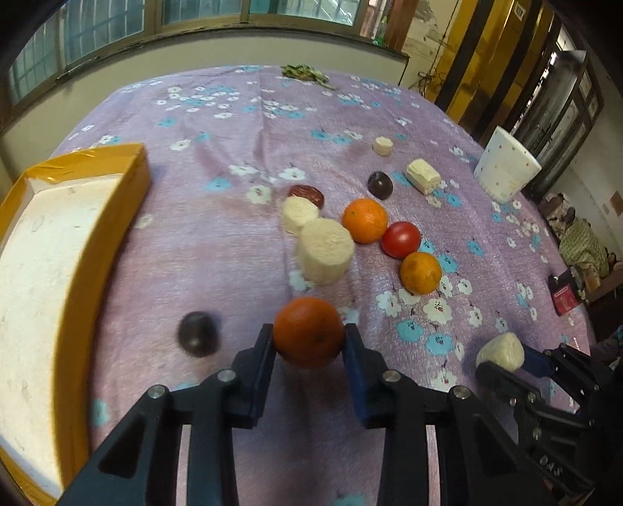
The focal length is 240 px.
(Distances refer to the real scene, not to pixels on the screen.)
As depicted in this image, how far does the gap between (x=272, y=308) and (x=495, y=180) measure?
14.67 inches

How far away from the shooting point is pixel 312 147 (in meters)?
0.24

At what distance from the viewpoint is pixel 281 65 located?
0.44m

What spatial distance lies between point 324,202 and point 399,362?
0.14 metres

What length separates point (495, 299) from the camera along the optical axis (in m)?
0.18

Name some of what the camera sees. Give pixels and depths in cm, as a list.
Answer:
- dark plum (196, 333): 11.4 cm
- orange (308, 332): 10.1 cm
- yellow tray (117, 218): 13.4 cm

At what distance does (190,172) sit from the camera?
19.7 centimetres

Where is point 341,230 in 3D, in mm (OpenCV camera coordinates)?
(22, -24, 152)

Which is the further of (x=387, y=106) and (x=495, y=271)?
(x=387, y=106)

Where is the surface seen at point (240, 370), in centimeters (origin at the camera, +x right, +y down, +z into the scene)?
(-2.6, 3.9, 8.3)

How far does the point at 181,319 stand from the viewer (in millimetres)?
132

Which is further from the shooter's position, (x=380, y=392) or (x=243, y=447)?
(x=243, y=447)

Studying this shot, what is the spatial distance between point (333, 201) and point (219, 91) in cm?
33.9

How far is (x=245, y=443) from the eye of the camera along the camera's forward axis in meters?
0.10

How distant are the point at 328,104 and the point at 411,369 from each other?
395 mm

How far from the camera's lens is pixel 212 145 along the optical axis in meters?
0.22

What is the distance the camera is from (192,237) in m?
0.16

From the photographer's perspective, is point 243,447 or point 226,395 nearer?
point 226,395
